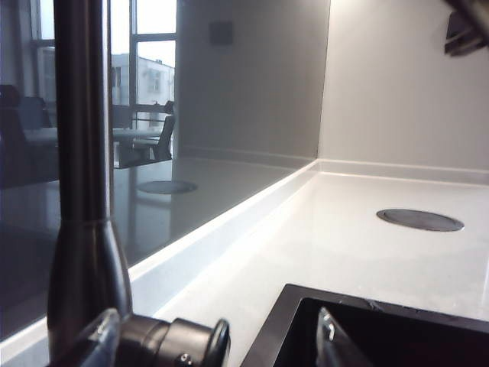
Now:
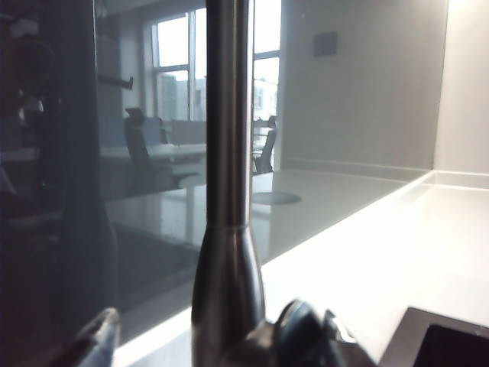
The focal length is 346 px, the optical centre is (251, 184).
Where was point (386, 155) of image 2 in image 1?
[275, 145]
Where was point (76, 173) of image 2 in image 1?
out of view
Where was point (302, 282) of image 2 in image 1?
[191, 270]
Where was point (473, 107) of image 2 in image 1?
[350, 103]
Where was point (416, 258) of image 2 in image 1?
[297, 239]
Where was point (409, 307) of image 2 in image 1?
[287, 284]
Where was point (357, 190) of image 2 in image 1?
[247, 178]
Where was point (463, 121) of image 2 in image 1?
[342, 115]
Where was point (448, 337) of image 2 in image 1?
[318, 307]
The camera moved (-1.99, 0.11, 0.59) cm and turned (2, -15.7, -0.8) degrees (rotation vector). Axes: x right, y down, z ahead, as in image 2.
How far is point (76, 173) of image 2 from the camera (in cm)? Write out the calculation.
Same point in image 1: out of view, so can't triangulate
Depth by eye ≈ 20.8 cm
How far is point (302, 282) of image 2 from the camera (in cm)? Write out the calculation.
Same point in image 1: (191, 270)
Lens distortion: small
Corrected for the turn = (191, 270) rotated by (-2, 15.7, 0.8) degrees = (285, 282)
Parallax in x = 285 − 302 = -17 px
Pixels from centre = 285 − 251 = 34 px
Depth = (focal length × move right − pixels from centre × move ahead) / parallax = (346 × (-1.99) − 34 × 0.59) / (-17) = (-688.54 − 20.06) / (-17) = -708.6 / (-17) = 41.7 cm
